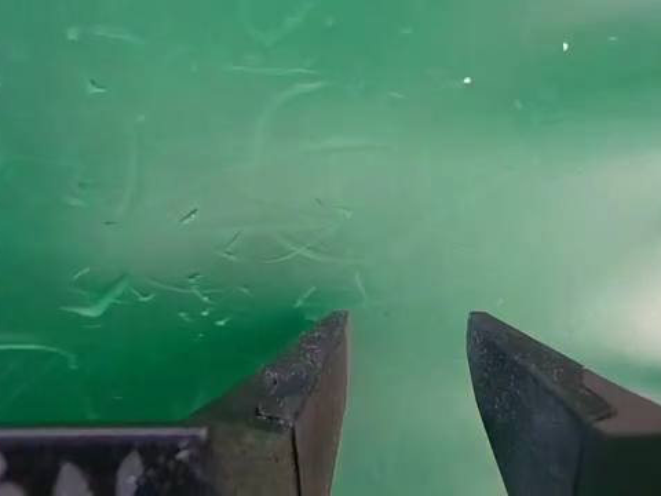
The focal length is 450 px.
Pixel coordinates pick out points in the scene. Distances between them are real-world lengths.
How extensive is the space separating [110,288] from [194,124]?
0.04 metres

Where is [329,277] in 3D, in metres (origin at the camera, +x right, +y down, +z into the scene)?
(0.000, 0.008, 0.114)

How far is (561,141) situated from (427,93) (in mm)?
82

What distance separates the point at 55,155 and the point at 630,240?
10.06 inches

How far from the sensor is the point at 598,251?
20.5 cm

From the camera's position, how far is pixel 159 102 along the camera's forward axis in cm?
8.8

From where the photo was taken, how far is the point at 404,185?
127 millimetres

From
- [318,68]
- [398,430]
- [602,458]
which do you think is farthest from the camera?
[398,430]

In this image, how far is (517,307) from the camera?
0.17 m

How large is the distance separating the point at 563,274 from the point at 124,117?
0.577ft

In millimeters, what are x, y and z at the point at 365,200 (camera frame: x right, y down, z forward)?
(10, -13, 119)

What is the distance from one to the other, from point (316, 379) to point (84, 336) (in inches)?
1.71

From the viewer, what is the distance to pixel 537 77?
16.5cm

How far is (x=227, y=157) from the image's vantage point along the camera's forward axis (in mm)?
96

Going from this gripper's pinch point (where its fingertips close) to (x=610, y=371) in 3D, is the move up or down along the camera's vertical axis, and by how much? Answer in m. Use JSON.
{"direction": "down", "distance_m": 0.045}

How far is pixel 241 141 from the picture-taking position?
98 mm

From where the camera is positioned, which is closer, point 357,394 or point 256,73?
point 256,73

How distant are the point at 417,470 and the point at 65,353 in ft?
0.35

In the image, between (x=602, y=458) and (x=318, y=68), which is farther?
(x=318, y=68)

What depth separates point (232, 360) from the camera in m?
0.10

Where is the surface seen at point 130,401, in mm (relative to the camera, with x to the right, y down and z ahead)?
(-38, 29, 88)

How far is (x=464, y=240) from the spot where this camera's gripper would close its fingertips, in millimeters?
49

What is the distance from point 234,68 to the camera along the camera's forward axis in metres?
0.10

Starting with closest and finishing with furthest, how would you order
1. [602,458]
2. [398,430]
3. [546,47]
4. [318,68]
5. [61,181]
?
[602,458] < [61,181] < [318,68] < [398,430] < [546,47]

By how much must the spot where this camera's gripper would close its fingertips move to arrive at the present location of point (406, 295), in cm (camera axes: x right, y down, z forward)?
(0.3, -0.6, 2.2)

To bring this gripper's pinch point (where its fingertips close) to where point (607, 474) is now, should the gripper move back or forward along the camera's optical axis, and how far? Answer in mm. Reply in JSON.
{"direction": "back", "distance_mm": 57}

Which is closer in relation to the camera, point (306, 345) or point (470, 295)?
point (306, 345)
